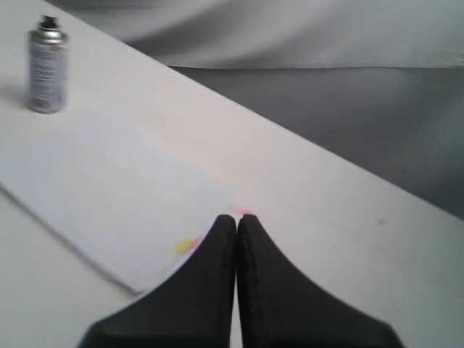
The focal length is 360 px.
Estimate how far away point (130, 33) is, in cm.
122.6
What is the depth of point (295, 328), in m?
0.054
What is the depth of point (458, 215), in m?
1.004
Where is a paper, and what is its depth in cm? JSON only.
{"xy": [118, 196], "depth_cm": 51.5}
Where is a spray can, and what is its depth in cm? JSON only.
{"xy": [47, 40], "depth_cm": 55.7}
